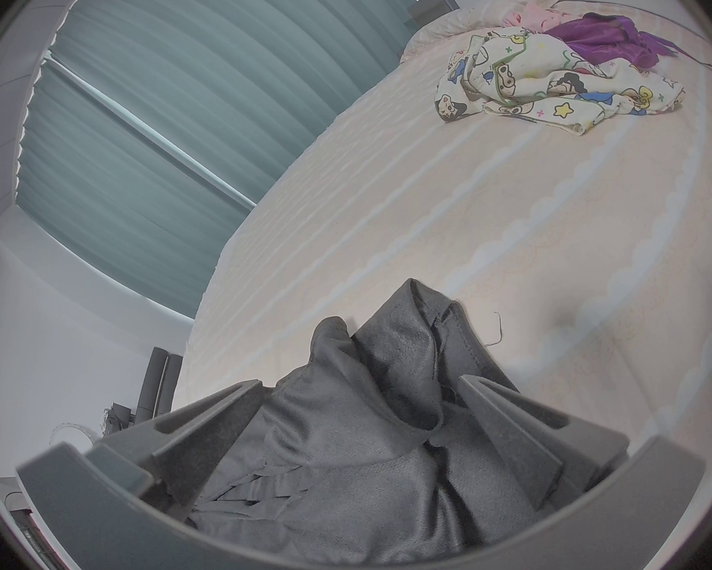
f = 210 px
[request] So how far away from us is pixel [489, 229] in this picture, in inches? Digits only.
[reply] 5.9
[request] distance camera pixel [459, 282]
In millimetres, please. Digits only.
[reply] 151
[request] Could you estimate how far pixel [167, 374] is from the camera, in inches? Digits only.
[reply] 58.8
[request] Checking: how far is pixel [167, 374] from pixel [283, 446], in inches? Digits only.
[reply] 88.5
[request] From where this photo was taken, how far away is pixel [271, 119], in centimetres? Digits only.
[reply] 106.9
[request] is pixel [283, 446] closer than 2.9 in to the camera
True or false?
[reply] False.
